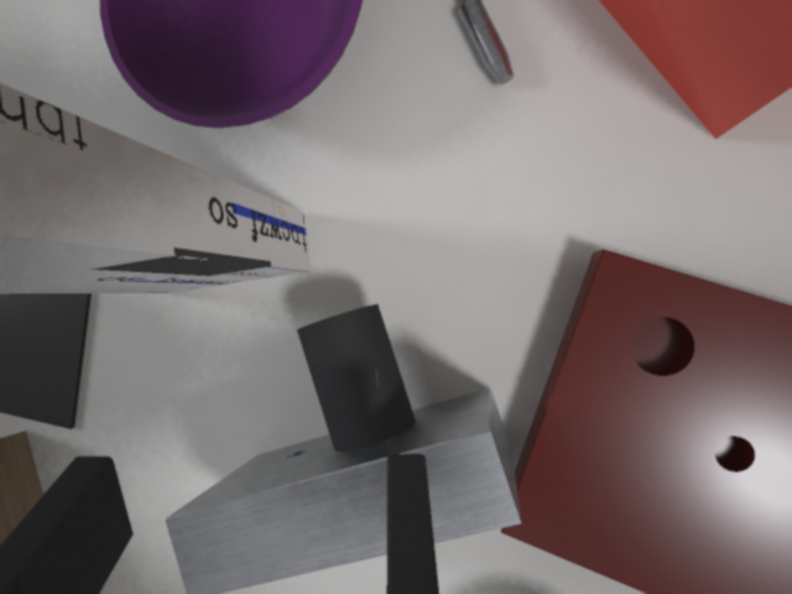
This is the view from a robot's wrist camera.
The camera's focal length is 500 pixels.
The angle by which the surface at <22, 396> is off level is 0°.
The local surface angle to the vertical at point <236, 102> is 47°.
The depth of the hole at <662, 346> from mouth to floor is 0.8 cm.
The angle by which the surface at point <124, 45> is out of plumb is 23°.
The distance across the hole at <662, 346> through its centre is 1.7 cm.
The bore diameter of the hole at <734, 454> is 1.0 cm.
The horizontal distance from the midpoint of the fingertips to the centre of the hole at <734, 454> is 11.6 cm.
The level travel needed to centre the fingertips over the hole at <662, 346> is 10.0 cm.
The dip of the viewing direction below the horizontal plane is 79°.
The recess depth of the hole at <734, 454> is 0.7 cm.
